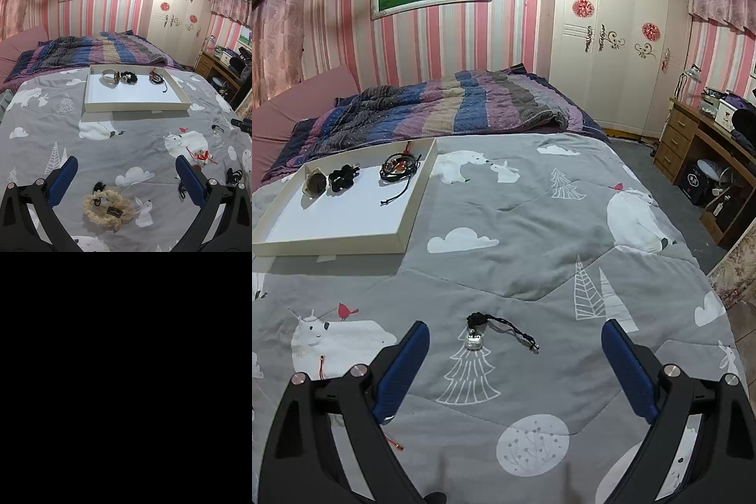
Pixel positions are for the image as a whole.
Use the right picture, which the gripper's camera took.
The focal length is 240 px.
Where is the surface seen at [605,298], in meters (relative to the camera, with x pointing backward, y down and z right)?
(-0.226, 0.047, 0.104)

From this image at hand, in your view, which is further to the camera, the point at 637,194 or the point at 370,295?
the point at 637,194

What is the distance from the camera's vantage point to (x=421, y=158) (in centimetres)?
38.2

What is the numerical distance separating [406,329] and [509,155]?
12.52 inches

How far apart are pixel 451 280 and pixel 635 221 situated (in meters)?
0.252

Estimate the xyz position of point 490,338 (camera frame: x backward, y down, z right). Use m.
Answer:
(-0.201, 0.076, -0.013)

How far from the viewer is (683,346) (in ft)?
0.605

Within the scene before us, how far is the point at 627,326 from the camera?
0.669 feet

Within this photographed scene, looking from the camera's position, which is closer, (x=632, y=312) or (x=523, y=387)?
(x=523, y=387)

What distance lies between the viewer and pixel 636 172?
1.797 metres

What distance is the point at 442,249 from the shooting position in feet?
0.863

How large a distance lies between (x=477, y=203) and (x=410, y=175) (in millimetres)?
137

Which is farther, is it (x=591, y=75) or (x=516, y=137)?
(x=591, y=75)

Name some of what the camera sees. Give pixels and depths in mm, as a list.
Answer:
- small silver charm [474, 342]: 199 mm

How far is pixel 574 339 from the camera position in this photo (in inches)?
7.90

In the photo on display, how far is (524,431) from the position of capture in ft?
0.491

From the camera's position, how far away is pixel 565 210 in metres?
0.302

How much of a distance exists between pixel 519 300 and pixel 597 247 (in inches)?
4.58
